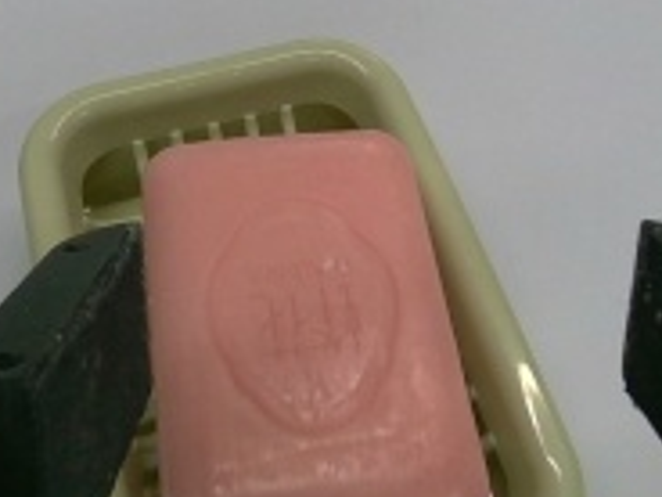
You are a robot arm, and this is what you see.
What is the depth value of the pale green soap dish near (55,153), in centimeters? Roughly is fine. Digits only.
16
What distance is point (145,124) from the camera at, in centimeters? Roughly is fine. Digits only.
17
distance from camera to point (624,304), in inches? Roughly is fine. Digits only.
7
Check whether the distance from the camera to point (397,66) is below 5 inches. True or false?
false
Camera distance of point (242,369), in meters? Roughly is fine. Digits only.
0.12
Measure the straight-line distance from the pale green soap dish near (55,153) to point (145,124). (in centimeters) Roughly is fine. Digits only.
2
